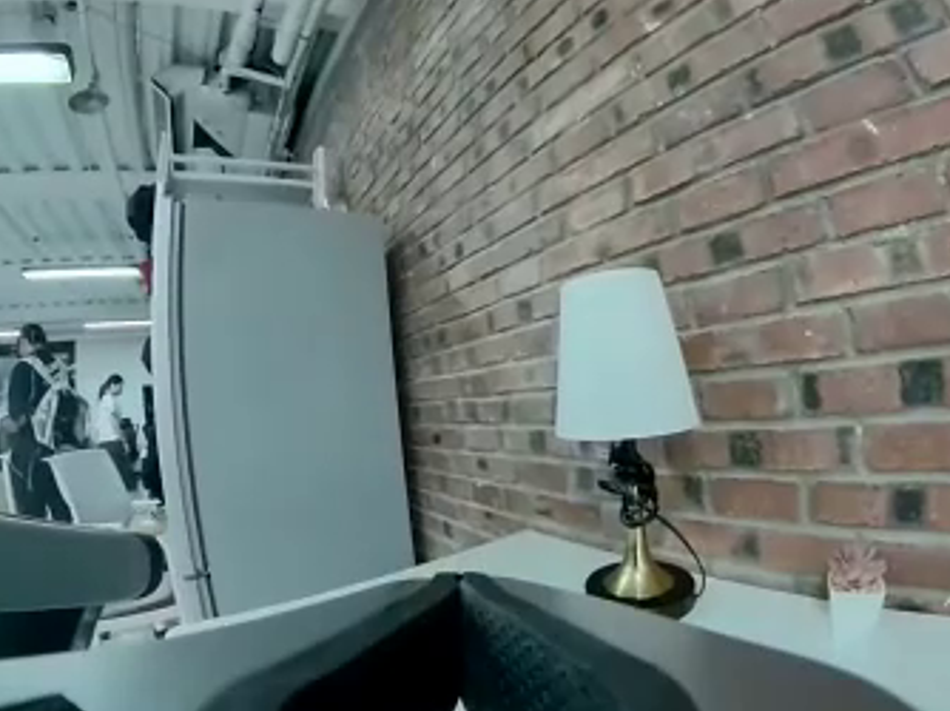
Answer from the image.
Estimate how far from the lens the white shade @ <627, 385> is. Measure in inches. ~16.1 in
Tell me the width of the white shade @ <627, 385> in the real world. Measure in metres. ~0.128 m
